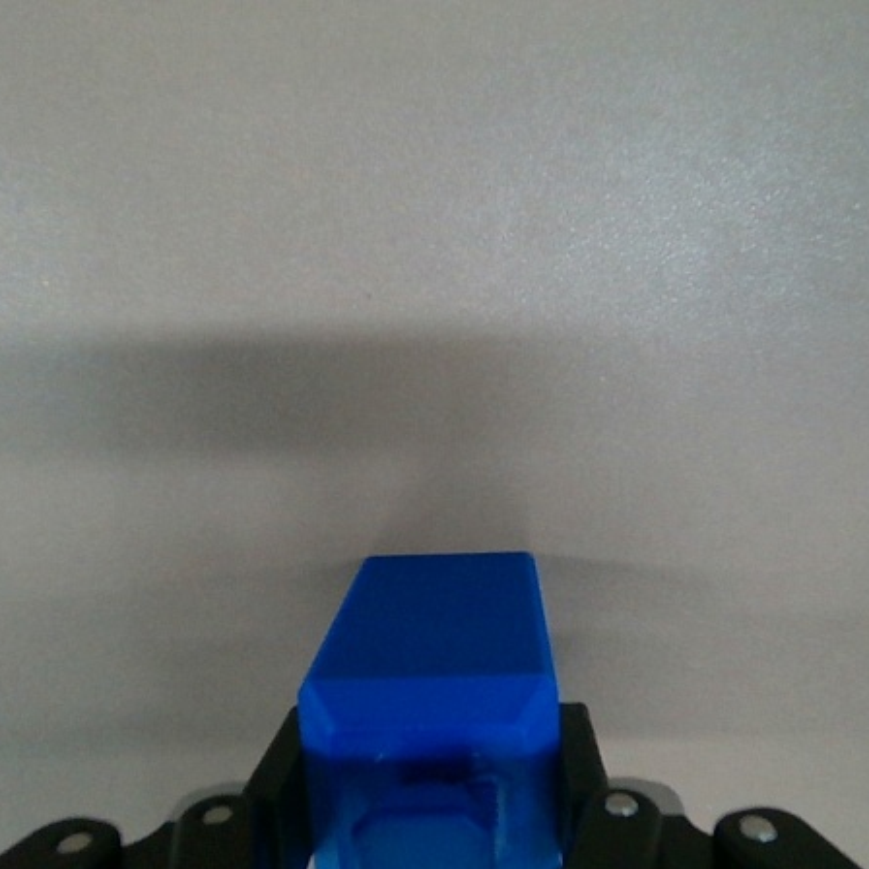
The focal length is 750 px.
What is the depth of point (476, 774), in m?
0.127
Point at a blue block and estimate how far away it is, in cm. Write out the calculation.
Location: (429, 703)
Endpoints: (304, 743), (558, 735)
Size in the image = √((558 - 304)² + (743 - 735)²) = 254 px
Actual size ≈ 4.3 cm
Depth = focal length × actual size / size in the image = 750 × 4.3 / 254 = 12.7 cm
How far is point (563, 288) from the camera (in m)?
0.181
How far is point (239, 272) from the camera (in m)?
0.180
